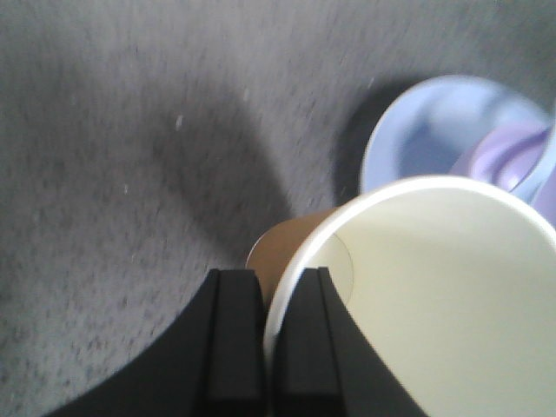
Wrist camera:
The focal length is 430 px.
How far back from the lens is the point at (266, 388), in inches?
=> Looks like 2.8 inches.
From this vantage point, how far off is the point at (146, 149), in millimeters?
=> That's 277 millimeters.
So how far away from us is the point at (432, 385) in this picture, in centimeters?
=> Around 14.4 centimeters.
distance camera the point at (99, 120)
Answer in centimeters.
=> The depth is 27.3 centimeters.
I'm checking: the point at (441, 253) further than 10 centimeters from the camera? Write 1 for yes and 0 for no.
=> 1
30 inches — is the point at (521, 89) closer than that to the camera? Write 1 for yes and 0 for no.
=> 1
